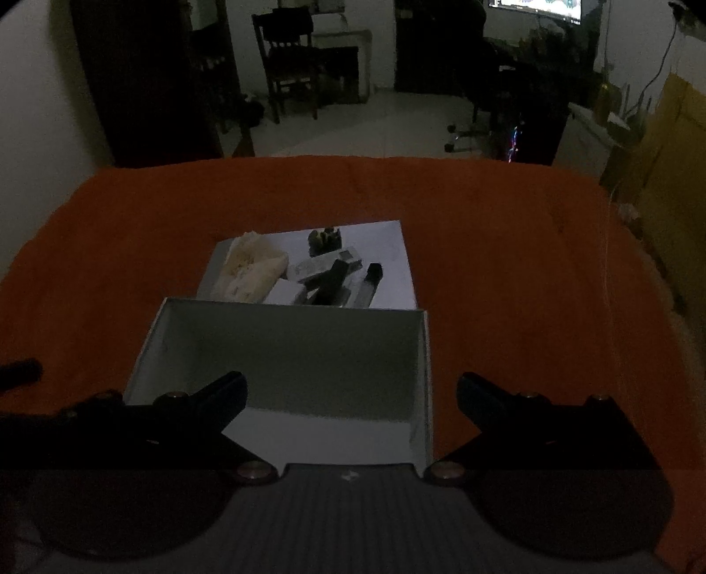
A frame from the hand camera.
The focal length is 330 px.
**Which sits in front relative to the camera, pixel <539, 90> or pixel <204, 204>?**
Pixel <204, 204> is in front.

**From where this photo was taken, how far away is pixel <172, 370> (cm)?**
That's 40.9 cm.

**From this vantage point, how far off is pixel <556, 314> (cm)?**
54.1 cm, roughly.

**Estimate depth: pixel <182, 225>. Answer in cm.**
I'd say 77.1 cm.

